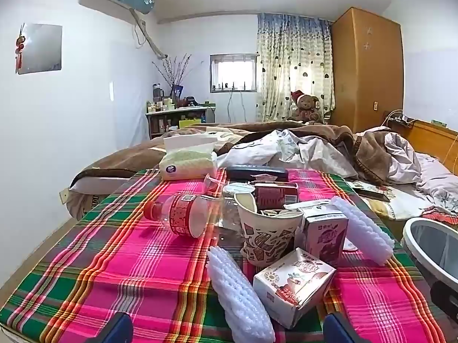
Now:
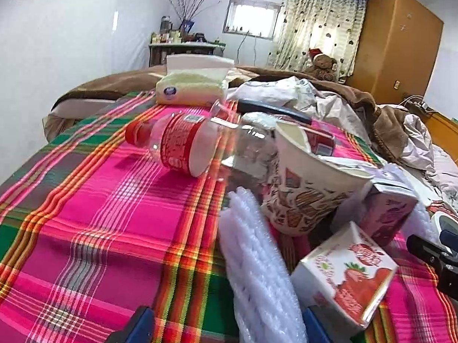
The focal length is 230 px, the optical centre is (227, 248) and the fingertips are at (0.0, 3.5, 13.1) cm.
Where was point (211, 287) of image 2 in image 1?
[208, 301]
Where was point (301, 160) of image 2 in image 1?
[250, 219]
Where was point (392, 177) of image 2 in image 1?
[327, 208]
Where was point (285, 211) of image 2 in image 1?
[252, 250]
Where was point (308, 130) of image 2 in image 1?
[275, 187]
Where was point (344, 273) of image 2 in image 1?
[287, 279]
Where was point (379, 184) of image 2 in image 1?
[309, 217]
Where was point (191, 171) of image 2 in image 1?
[192, 234]
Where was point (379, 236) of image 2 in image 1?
[326, 253]
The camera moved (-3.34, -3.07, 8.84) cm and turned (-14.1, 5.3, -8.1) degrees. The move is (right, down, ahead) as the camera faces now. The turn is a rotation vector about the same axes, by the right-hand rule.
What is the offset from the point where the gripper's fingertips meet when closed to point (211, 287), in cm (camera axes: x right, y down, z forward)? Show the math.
Match in image 1: (208, 301)
Lens distortion: small
Without the rotation = (208, 301) rotated by (14.1, -5.3, 8.1) degrees = (184, 239)
Disparity in y = 239 - 287 = -48 px
Pixels from centre = 239 - 248 = -9 px
Depth = (focal length * move down - pixels from centre * move ahead) / disparity = (230 * (-3.07) - (-9) * 8.84) / (-48) = (-706.1 - (-79.56)) / (-48) = -626.54 / (-48) = 13.1 cm
Right of the camera = (x - centre x) * depth / focal length = (211 - 227) * 13.1 / 230 = -0.9 cm
Down from the camera = (y - centre y) * depth / focal length = (287 - 248) * 13.1 / 230 = 2.2 cm
From the fingertips = (right, down, depth) - fingertips = (-0.9, 2.2, 13.1) - (0.0, 3.5, 13.1) = (-0.9, -1.3, 0.0) cm
Is that point where the fingertips would close? maybe
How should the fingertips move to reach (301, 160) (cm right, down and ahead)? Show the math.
Match in image 1: (250, 219)
Lens distortion: too large to triangulate
Depth by eye ≈ 12.3 cm
Right of the camera ≈ 4.3 cm
Down from the camera ≈ -5.2 cm
From the fingertips = (right, down, depth) - fingertips = (4.3, -5.2, 12.3) - (0.0, 3.5, 13.1) = (4.3, -8.7, -0.8) cm
Is that point where the fingertips would close? no
